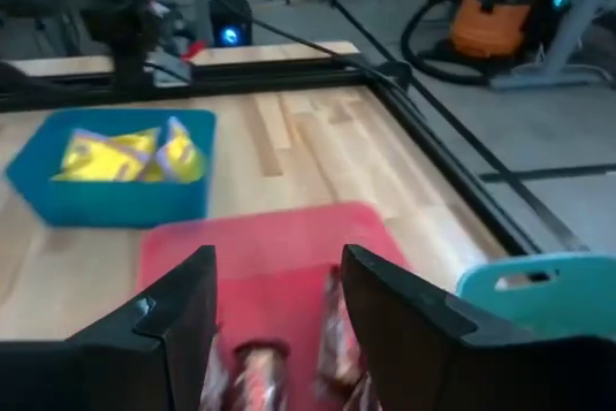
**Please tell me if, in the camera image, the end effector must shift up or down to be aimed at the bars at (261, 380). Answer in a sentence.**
To aim directly at the bars at (261, 380), the end effector must shift, in its own camera frame, down.

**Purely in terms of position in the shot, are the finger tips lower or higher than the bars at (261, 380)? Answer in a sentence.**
The finger tips are higher in the shot.

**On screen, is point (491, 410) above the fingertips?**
No.

